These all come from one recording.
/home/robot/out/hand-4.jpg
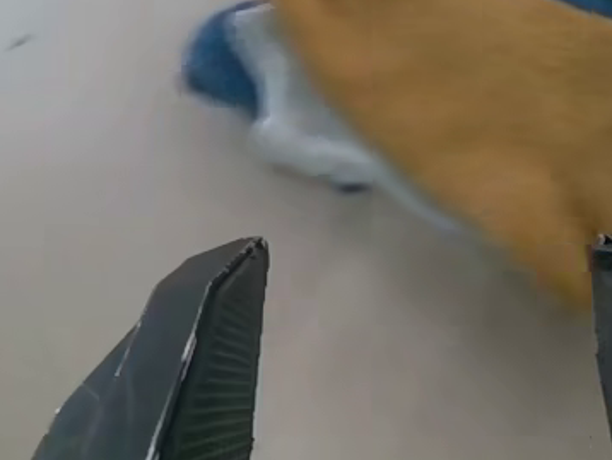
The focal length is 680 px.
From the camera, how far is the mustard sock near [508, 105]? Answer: 0.195 m
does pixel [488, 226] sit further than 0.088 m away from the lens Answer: Yes
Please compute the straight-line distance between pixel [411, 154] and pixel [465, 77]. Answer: 0.034 m
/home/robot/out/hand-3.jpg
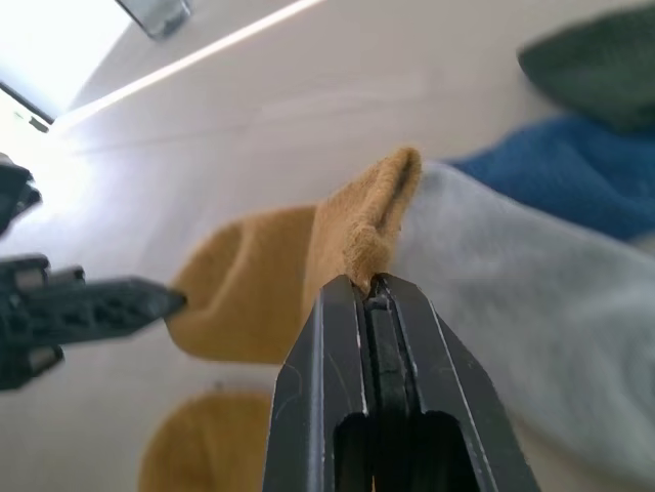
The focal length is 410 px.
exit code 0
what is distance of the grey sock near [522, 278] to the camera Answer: 0.170 m
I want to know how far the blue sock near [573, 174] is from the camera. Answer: 0.182 m
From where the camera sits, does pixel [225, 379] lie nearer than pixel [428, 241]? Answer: No
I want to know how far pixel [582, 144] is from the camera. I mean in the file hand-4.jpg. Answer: 0.182 m
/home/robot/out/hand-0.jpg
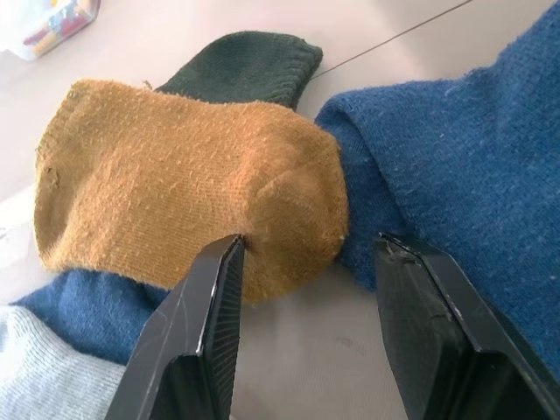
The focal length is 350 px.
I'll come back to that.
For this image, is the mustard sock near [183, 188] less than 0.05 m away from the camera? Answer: No
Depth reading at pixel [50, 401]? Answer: 0.118 m
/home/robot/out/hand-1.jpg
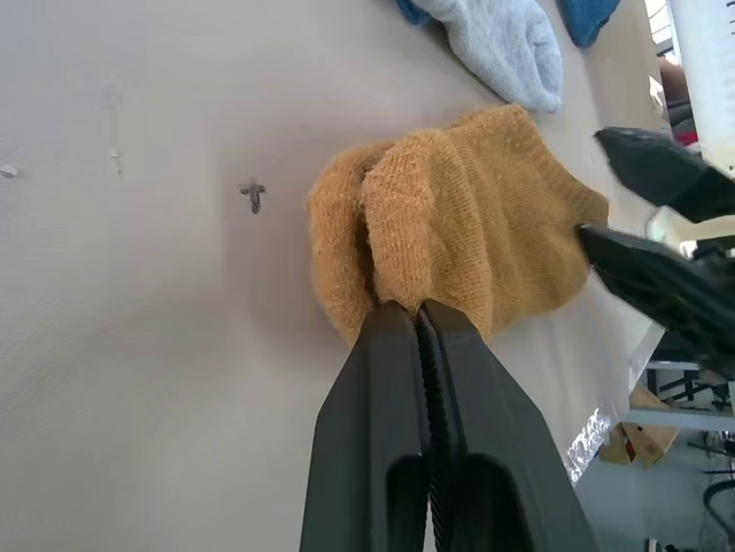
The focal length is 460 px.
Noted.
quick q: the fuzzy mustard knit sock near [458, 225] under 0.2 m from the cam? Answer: Yes
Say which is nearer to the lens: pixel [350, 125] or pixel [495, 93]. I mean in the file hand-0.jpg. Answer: Pixel [495, 93]
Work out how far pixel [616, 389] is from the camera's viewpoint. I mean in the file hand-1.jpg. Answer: 0.292 m
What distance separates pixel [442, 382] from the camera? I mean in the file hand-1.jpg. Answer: 0.069 m
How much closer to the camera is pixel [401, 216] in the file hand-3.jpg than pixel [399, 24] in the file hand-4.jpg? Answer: 0.108 m
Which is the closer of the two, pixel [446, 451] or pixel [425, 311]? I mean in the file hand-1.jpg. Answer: Pixel [446, 451]
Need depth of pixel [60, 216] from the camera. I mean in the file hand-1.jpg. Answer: 0.089 m
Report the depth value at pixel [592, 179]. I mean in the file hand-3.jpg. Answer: 0.178 m
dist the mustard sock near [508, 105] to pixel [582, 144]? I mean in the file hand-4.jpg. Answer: 0.025 m
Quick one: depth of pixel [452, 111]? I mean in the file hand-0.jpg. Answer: 0.096 m
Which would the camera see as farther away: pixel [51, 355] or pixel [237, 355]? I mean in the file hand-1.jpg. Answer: Pixel [237, 355]
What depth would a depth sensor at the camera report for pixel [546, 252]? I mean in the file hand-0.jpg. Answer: 0.074 m
